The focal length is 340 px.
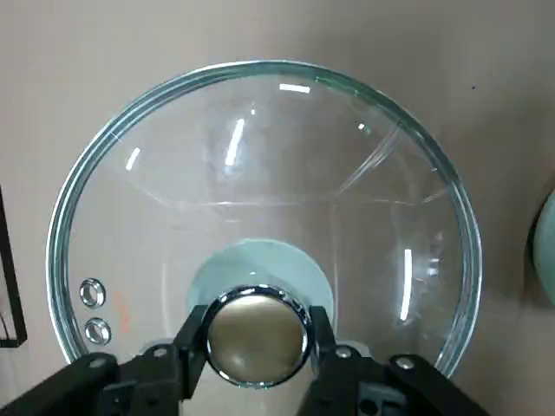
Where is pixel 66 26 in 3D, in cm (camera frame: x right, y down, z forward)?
(-22.1, -19.4, 34.7)

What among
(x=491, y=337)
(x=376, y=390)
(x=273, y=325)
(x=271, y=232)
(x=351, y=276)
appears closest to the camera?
(x=376, y=390)

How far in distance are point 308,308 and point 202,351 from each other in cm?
4.6

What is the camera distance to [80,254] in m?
0.194

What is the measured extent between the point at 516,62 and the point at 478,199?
151 millimetres

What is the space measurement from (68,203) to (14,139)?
0.284 meters

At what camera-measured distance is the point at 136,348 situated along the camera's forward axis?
0.226 metres

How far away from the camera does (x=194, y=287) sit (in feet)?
0.504

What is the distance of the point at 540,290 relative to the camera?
42.2 centimetres

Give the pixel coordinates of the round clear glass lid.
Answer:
(259, 156)

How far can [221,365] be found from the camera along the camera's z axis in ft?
0.430

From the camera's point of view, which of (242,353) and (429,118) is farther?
(429,118)

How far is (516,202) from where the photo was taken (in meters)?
0.394

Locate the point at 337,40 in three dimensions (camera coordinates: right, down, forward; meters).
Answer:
(0.062, -0.181, 0.351)

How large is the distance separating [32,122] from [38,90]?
36mm

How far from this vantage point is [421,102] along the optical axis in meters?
0.366

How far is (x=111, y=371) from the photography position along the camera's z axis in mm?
101
